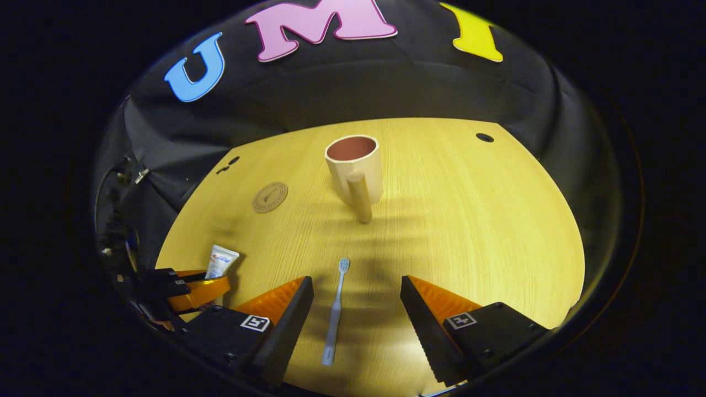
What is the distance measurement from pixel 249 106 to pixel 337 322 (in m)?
0.686

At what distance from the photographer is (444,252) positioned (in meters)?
0.208

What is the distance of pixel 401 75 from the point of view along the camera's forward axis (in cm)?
34.4

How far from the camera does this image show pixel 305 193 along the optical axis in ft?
1.134

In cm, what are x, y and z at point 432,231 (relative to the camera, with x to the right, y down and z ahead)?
(11.3, 4.5, 23.4)

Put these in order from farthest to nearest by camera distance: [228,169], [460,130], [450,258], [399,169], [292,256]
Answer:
1. [228,169]
2. [460,130]
3. [399,169]
4. [292,256]
5. [450,258]

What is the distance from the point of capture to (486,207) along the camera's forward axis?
236 millimetres

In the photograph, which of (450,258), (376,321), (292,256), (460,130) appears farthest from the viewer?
(460,130)

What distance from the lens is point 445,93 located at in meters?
0.371

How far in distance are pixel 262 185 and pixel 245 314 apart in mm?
391

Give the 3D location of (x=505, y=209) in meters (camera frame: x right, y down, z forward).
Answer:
(0.261, 0.012, 0.221)

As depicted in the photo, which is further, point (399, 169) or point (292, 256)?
point (399, 169)

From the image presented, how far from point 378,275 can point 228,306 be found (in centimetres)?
26.7

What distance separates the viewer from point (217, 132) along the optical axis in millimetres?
529

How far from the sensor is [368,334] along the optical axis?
0.509ft

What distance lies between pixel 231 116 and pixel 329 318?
734mm

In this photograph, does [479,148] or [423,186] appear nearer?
[423,186]

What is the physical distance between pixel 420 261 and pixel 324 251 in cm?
13.7

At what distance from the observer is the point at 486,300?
0.143 metres

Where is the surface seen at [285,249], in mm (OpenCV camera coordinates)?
(-109, 84, 263)

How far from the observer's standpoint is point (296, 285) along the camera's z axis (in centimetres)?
12.8

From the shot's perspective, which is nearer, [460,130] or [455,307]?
[455,307]

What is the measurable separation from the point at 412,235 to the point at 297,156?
37.9 cm
